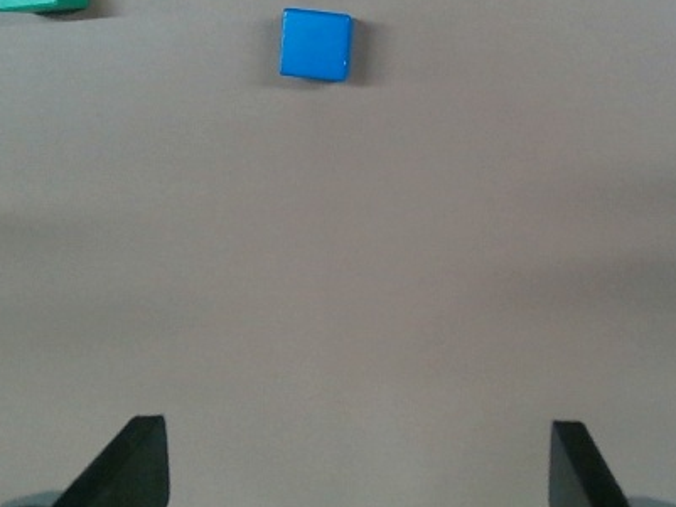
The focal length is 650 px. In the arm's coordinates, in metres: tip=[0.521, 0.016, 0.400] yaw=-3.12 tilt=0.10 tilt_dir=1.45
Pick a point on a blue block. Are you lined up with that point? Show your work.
Blue block: pixel (316, 37)
Where the gripper would land: (397, 169)
Gap right in the picture ≈ -0.058 m
Gap up in the picture ≈ 0.108 m
Picture right, in the arm's axes = (cos(yaw), sin(yaw)) = (cos(-3.12), sin(-3.12)) = (-1.000, -0.022)
Picture up, in the arm's axes = (-sin(yaw), cos(yaw)) = (0.022, -1.000)
Move = gap right * picture right + gap up * picture up = -0.058 * (-1.000, -0.022) + 0.108 * (0.022, -1.000) = (0.060, -0.107) m
Goal = tip + move = (0.521, 0.016) + (0.060, -0.107) = (0.581, -0.091) m
Distance to move = sqrt(0.060^2 + (-0.107)^2) = 0.123 m
Lined up (within 0.02 m)? 0.123 >= 0.02, so no
